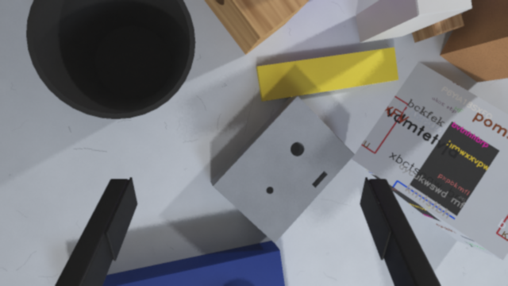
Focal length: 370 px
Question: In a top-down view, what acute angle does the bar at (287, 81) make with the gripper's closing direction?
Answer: 10°.

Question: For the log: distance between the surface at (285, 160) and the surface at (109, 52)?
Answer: 16 centimetres.

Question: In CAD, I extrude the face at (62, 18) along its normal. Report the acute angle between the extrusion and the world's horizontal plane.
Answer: 9°.

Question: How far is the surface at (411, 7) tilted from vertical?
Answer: 0°.

